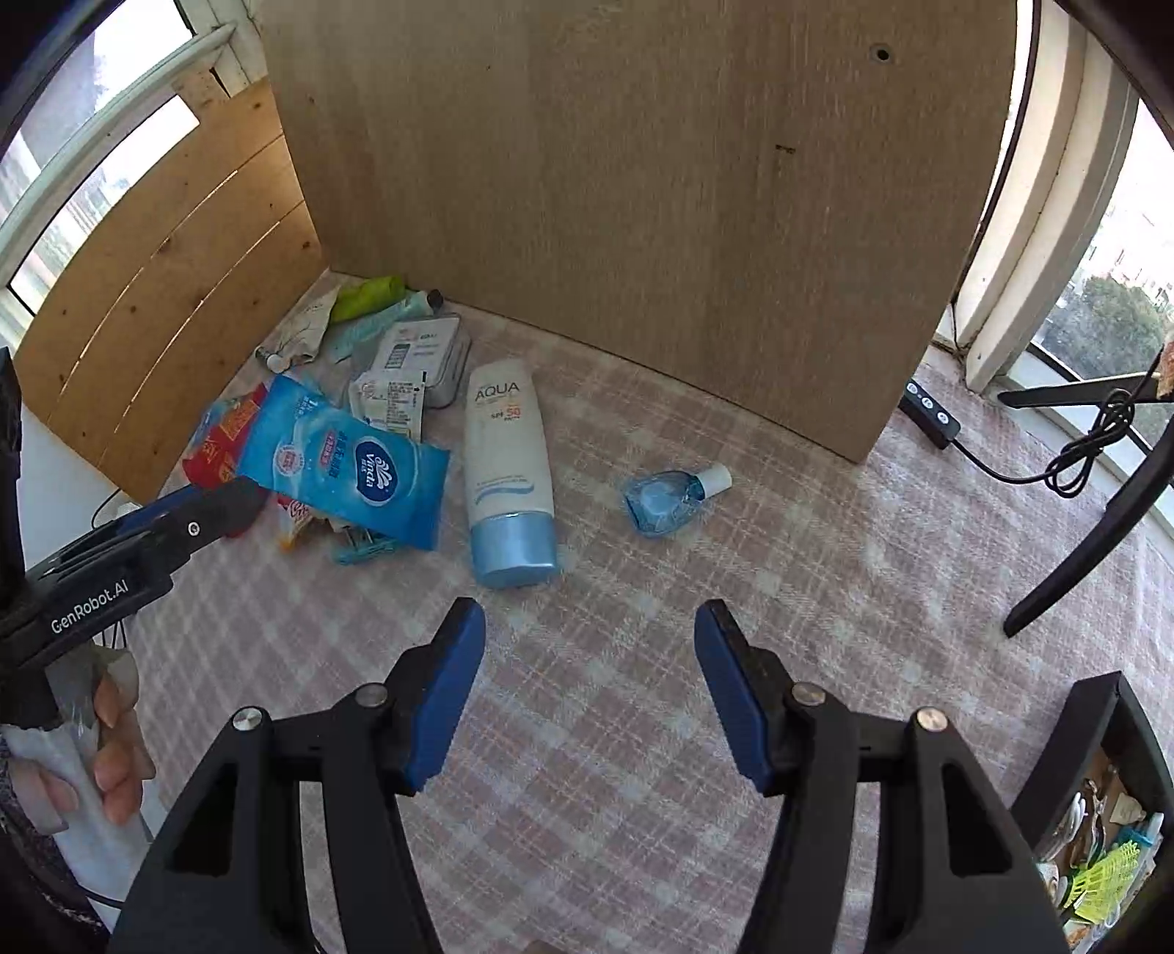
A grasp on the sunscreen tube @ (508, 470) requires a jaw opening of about 4.4 centimeters.
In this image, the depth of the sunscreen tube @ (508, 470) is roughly 22.4 centimeters.
